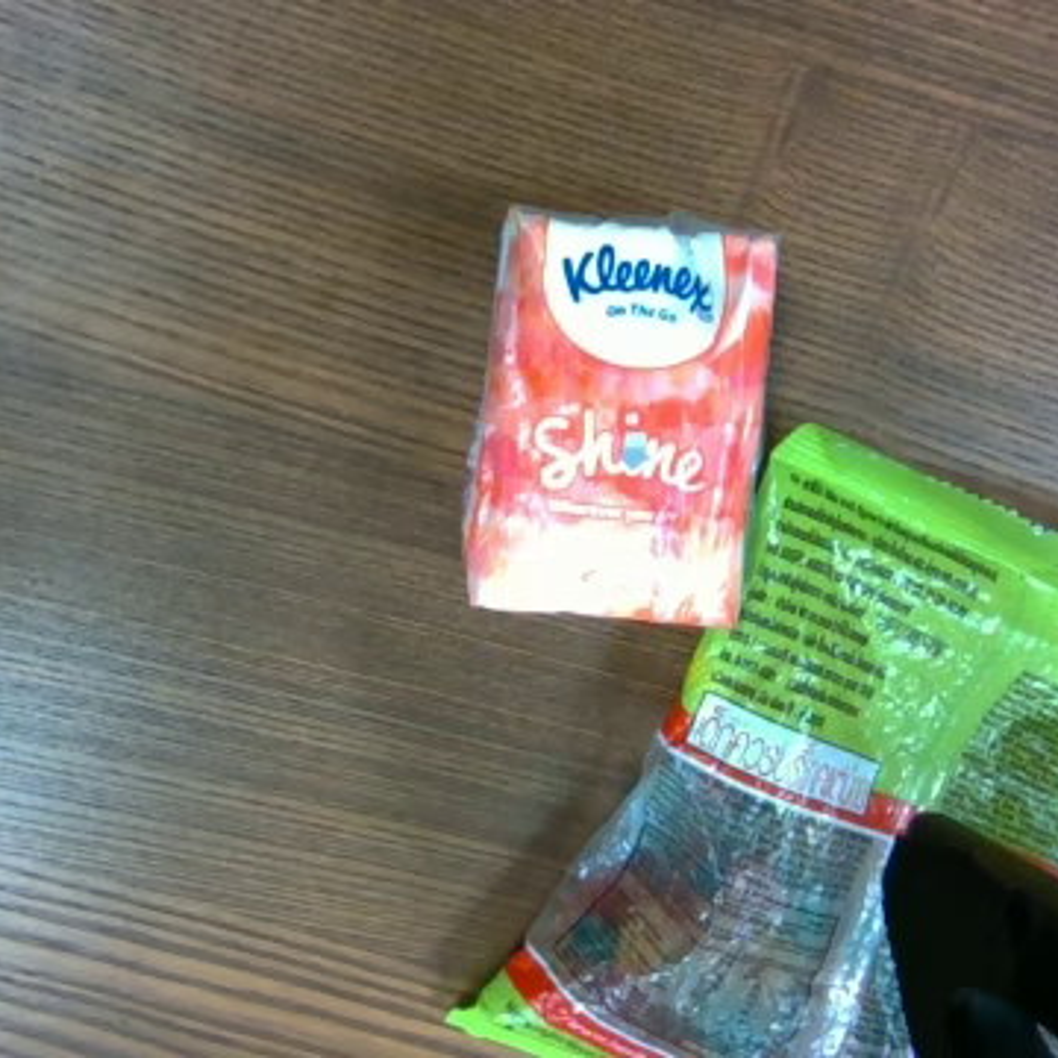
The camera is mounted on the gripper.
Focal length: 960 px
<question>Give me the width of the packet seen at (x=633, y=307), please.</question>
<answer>about 0.051 m</answer>
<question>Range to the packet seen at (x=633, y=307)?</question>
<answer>about 0.170 m</answer>
